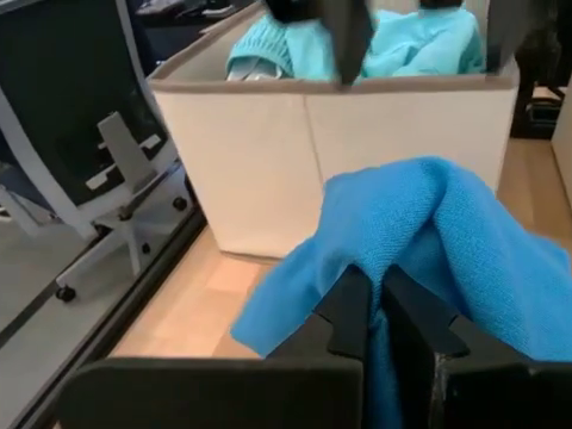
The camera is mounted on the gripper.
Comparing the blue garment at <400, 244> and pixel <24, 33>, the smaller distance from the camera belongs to the blue garment at <400, 244>.
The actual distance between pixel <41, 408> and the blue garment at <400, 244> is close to 0.362 metres.
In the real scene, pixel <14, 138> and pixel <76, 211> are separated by 0.288 metres, point to point.
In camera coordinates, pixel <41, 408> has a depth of 0.334 metres.
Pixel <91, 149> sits 1.286 metres from the camera.
